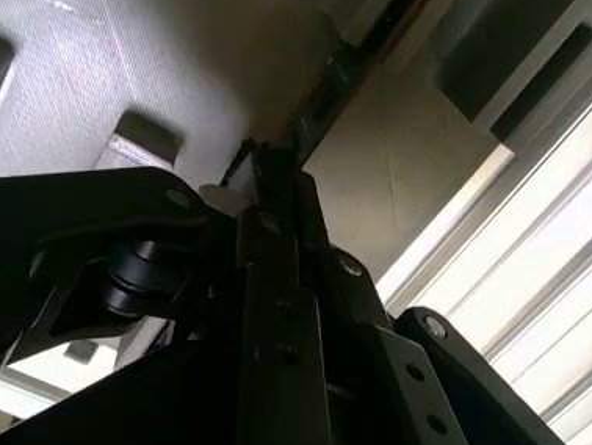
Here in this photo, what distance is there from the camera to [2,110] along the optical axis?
0.498ft

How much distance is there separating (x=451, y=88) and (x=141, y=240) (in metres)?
0.097

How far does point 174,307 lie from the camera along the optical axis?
0.359 feet

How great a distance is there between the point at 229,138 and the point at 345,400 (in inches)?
3.50

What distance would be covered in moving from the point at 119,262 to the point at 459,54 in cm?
10.1

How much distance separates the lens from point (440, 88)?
0.159m

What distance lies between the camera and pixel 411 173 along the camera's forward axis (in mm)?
171

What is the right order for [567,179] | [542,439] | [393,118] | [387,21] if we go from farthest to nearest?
[567,179] → [393,118] → [387,21] → [542,439]

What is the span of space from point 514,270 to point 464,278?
0.016 metres

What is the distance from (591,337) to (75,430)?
0.196 m

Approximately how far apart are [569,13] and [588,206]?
77 millimetres

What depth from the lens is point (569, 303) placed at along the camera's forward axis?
0.687 ft

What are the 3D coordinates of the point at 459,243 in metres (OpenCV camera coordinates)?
(0.050, 0.006, 0.194)

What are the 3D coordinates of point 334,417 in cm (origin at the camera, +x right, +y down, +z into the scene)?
(0.5, 2.7, 8.8)

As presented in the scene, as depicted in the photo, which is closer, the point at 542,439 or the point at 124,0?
the point at 542,439

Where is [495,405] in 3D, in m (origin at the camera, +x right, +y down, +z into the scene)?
(0.032, 0.029, 0.101)

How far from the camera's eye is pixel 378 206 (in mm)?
175

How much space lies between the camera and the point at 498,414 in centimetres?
10.0

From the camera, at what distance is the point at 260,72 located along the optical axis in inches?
6.05

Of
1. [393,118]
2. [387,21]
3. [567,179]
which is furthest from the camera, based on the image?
[567,179]

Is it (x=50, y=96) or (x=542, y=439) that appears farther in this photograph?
(x=50, y=96)

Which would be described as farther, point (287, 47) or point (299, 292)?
point (287, 47)

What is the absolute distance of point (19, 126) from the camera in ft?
0.506
